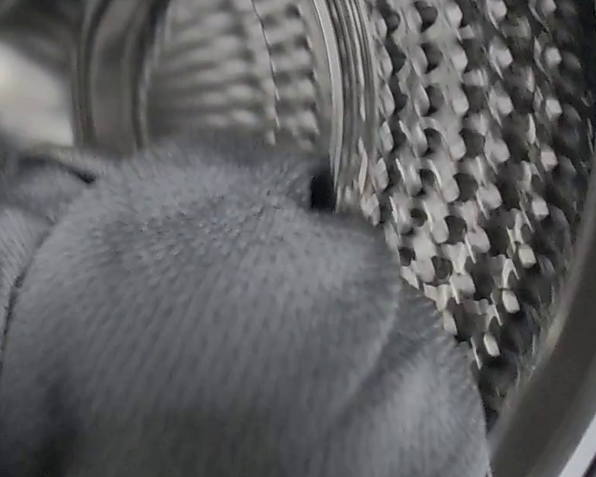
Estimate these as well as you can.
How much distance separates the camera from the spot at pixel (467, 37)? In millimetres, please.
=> Close to 247 millimetres.
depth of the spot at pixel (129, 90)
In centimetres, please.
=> Roughly 20.0 centimetres from the viewpoint.
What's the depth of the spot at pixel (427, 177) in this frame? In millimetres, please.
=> Looks like 290 millimetres.
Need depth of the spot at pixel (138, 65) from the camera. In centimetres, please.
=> 20.1 centimetres.
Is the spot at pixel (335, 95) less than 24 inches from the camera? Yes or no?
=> Yes.
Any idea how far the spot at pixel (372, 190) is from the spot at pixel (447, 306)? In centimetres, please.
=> Around 11.1 centimetres, point to point.
